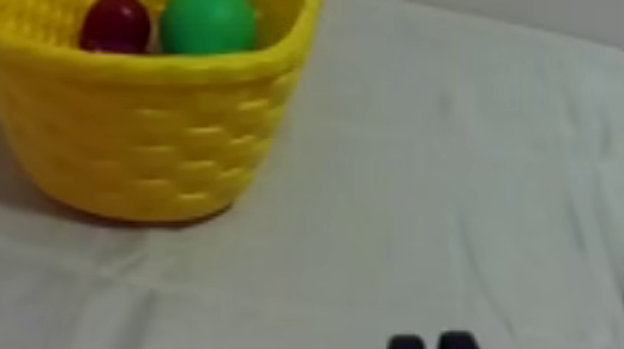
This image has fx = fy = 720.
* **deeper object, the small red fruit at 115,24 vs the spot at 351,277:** the small red fruit at 115,24
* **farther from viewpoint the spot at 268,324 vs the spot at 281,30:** the spot at 281,30
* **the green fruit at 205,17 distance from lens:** 45.2 cm
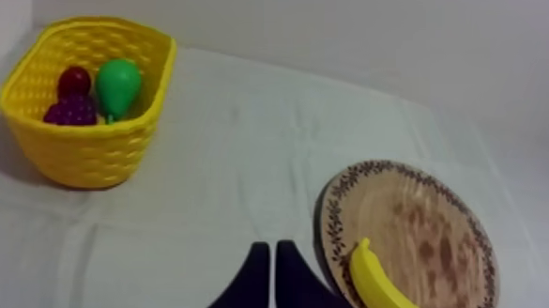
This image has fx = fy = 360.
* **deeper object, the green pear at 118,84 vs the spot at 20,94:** the green pear at 118,84
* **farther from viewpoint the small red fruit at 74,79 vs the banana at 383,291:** the small red fruit
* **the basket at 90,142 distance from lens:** 33.3 cm
